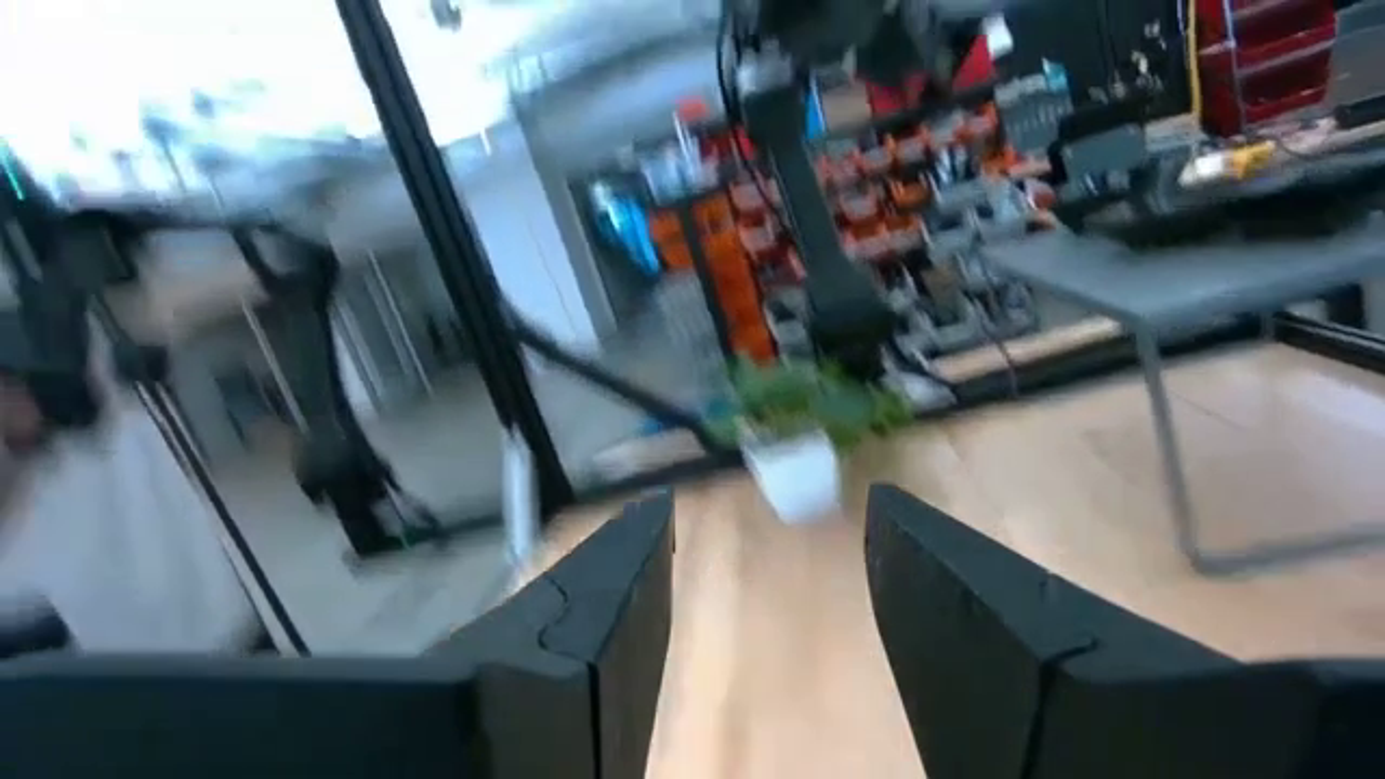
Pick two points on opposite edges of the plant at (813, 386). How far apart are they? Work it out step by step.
Physical size ~ 5.2 cm
Endpoints: (812, 428), (815, 363)
Size in the image = sqrt((815 - 812)**2 + (428 - 363)**2) = 65 px
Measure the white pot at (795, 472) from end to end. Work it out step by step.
Physical size ~ 6.3 cm
Endpoints: (761, 487), (838, 472)
Size in the image = sqrt((838 - 761)**2 + (487 - 472)**2) = 78 px
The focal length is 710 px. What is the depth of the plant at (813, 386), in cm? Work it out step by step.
Depth = focal length * physical size / size in the image = 710 * 5.2 / 65 = 56.8 cm
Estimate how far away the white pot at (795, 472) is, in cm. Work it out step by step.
Depth = focal length * physical size / size in the image = 710 * 6.3 / 78 = 57.3 cm
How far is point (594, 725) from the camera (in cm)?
5.9
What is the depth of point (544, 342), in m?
0.718
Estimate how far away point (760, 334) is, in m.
2.556
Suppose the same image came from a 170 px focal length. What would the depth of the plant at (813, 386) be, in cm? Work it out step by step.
Depth = focal length * physical size / size in the image = 170 * 5.2 / 65 = 13.6 cm
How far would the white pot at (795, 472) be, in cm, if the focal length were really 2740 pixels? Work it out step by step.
Depth = focal length * physical size / size in the image = 2740 * 6.3 / 78 = 221.3 cm
